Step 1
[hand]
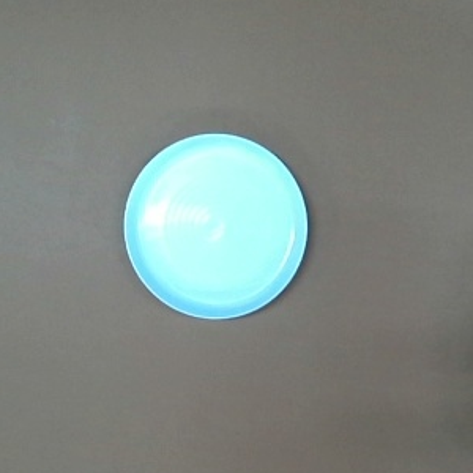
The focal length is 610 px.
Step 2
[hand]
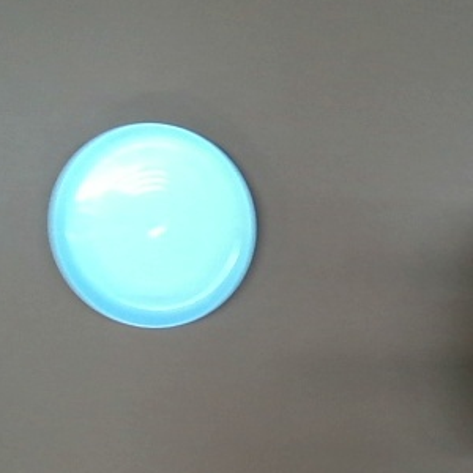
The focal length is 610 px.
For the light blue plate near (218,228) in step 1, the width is 187 millimetres.
